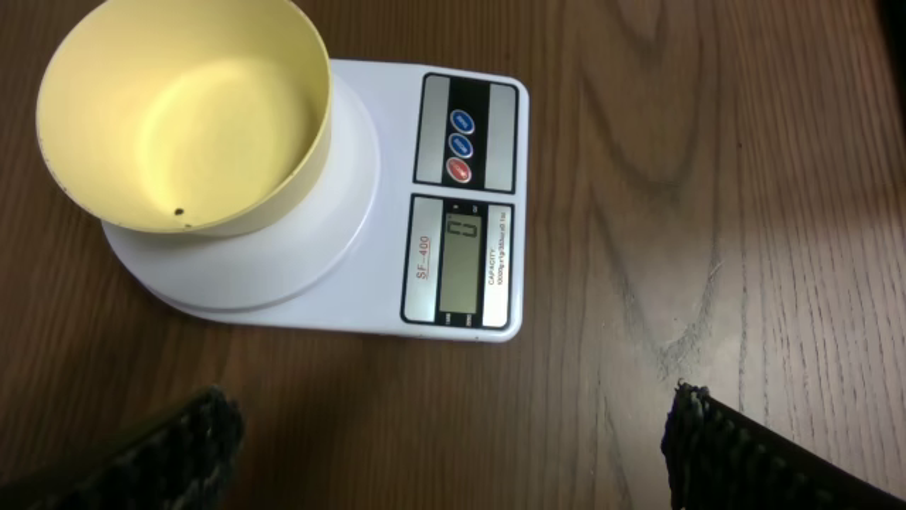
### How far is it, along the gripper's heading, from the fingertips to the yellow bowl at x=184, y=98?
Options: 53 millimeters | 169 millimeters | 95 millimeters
169 millimeters

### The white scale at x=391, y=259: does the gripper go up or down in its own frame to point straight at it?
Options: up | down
down

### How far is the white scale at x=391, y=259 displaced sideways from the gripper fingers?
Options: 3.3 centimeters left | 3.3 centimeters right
3.3 centimeters left

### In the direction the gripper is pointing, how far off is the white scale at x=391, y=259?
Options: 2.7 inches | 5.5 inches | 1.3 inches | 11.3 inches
5.5 inches

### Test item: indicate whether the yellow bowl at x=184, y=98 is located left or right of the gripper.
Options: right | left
left

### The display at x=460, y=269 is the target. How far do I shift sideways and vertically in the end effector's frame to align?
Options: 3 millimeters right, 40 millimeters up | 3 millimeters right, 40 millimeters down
3 millimeters right, 40 millimeters down

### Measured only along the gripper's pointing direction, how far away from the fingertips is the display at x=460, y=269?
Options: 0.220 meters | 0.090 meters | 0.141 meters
0.141 meters

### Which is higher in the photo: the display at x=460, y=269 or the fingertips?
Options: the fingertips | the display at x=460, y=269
the display at x=460, y=269

